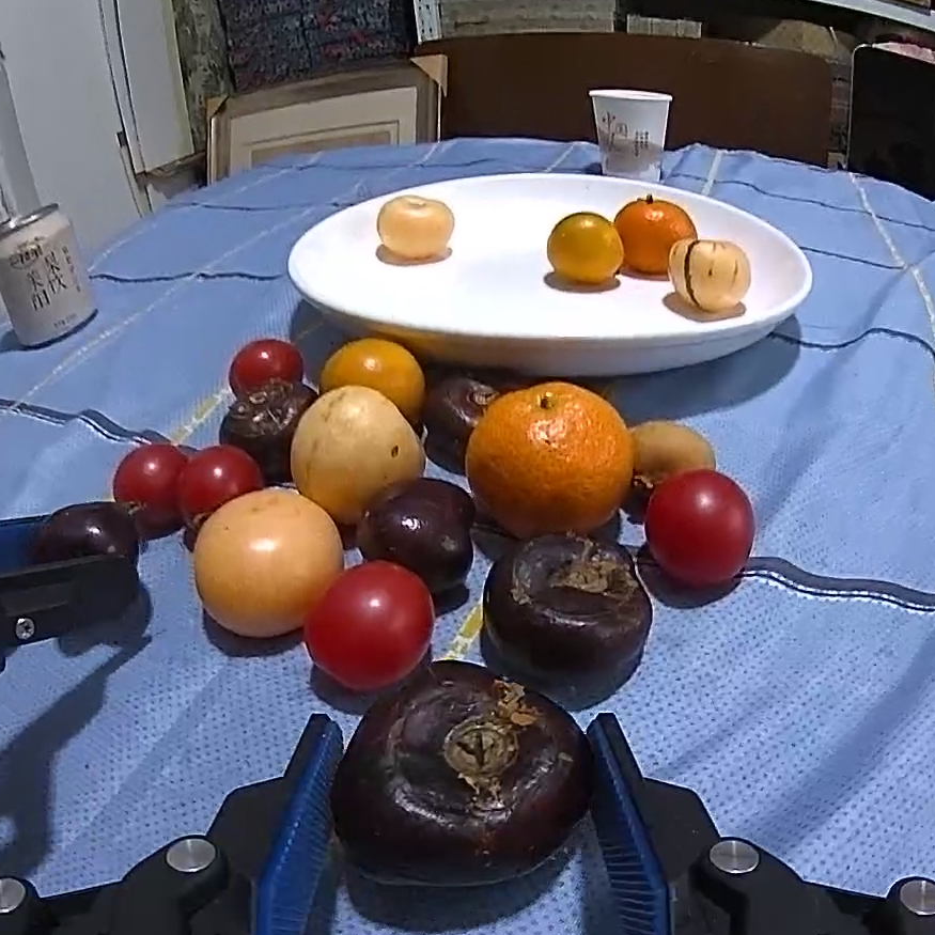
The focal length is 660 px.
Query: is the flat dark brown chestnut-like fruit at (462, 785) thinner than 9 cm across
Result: Yes
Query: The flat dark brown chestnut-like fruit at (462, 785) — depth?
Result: 0.106 m
